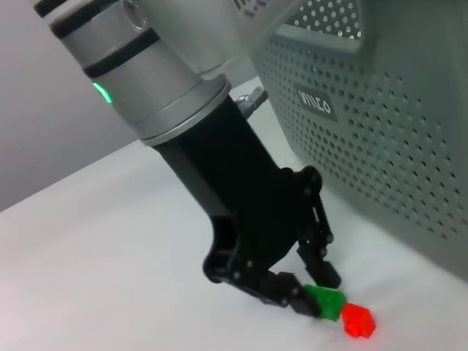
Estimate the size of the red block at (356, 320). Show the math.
Actual size: about 1.8 cm
Edges: (342, 320), (374, 320)
Size in the image = 374 - 342 = 32 px
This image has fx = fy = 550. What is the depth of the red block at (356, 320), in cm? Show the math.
Distance = focal length * actual size / size in the image = 550 * 1.8 / 32 = 30.9 cm
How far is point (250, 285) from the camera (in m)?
0.29
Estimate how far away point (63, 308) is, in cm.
46.2
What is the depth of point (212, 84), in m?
0.27
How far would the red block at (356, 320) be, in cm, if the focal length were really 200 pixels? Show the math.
Distance = focal length * actual size / size in the image = 200 * 1.8 / 32 = 11.2 cm
